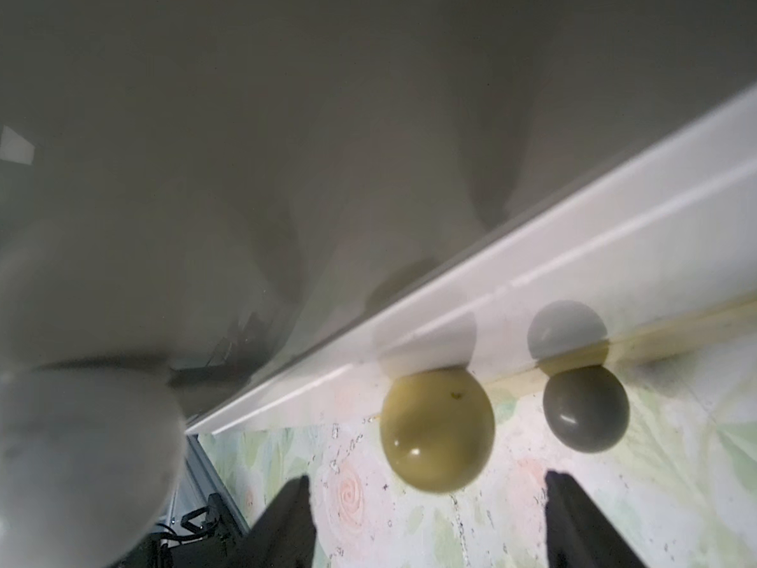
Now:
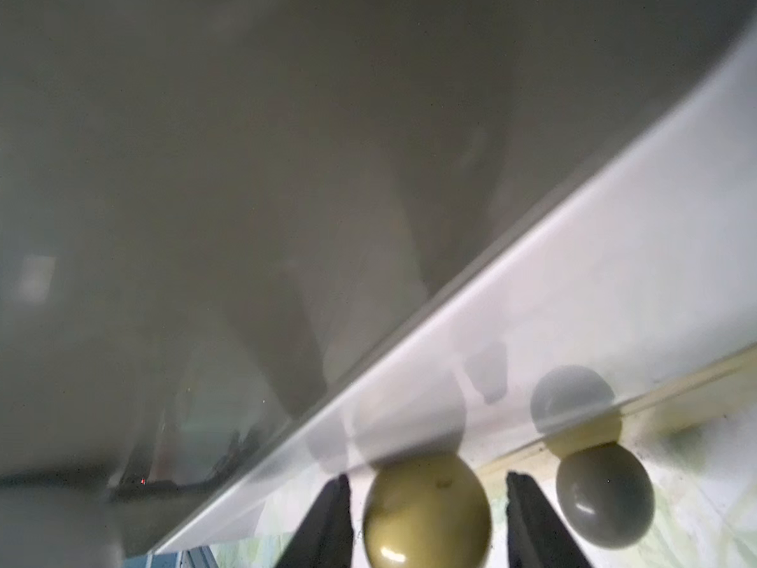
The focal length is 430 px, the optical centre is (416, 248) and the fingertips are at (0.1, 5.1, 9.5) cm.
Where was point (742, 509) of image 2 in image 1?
[727, 405]
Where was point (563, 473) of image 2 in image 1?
[550, 388]
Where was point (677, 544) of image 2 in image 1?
[663, 437]
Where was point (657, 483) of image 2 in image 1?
[633, 399]
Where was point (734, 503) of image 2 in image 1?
[720, 401]
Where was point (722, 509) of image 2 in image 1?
[709, 406]
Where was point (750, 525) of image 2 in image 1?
[734, 418]
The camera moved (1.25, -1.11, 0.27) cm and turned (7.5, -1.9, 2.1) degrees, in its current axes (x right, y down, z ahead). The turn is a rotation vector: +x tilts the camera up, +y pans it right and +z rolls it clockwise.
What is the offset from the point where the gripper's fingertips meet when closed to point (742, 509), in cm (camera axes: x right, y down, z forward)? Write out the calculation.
In image 1: (727, 405)
Lens distortion: small, but non-square pixels can throw off triangulation
Estimated depth: about 13.6 cm
Right of the camera: about 10.3 cm
Down from the camera: about 7.7 cm
Offset = (right, down, depth) - fingertips = (10.3, 7.7, 13.6) - (0.1, 5.1, 9.5) = (10.2, 2.6, 4.1) cm
Would the fingertips close on that exact spot? no
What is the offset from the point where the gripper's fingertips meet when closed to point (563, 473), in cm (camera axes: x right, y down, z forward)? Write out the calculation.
In image 1: (550, 388)
Lens distortion: small, but non-square pixels can throw off triangulation
Estimated depth: about 12.9 cm
Right of the camera: about 4.4 cm
Down from the camera: about 6.3 cm
Offset = (right, down, depth) - fingertips = (4.4, 6.3, 12.9) - (0.1, 5.1, 9.5) = (4.3, 1.2, 3.4) cm
Would the fingertips close on that exact spot? no
